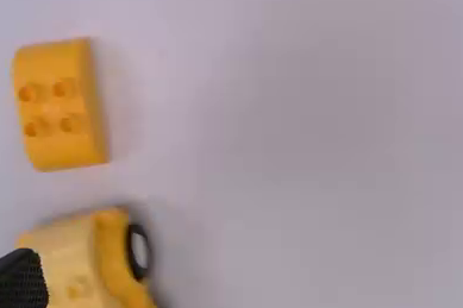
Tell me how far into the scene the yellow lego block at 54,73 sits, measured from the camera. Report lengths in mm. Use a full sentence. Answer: Seen from the camera, the yellow lego block at 54,73 lies at a depth of 207 millimetres.
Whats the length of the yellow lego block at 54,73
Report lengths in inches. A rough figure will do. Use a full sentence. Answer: Tip to tip, the yellow lego block at 54,73 measures about 2 inches.
